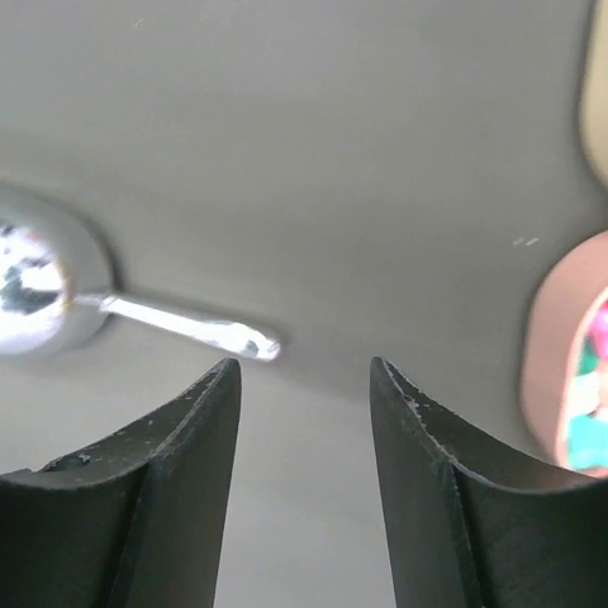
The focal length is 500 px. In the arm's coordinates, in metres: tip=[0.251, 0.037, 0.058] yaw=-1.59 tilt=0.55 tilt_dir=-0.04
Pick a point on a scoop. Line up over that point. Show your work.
Scoop: at (14, 278)
Going straight down, the gripper lands at: (303, 318)
Error right in the picture ≈ -0.099 m
Error up in the picture ≈ 0.022 m
Picture right, in the arm's axes = (cos(yaw), sin(yaw)) = (cos(-1.59), sin(-1.59)) = (-0.019, -1.000)
Picture up, in the arm's axes = (-sin(yaw), cos(yaw)) = (1.000, -0.019)
Move = error right × picture right + error up × picture up = -0.099 × (-0.019, -1.000) + 0.022 × (1.000, -0.019) = (0.024, 0.099) m
New position = tip + move = (0.251, 0.037) + (0.024, 0.099) = (0.275, 0.136) m
Distance to move = √(0.024² + 0.099²) = 0.102 m
Lined up before the move (within 0.02 m)? 0.102 ≥ 0.02, so no
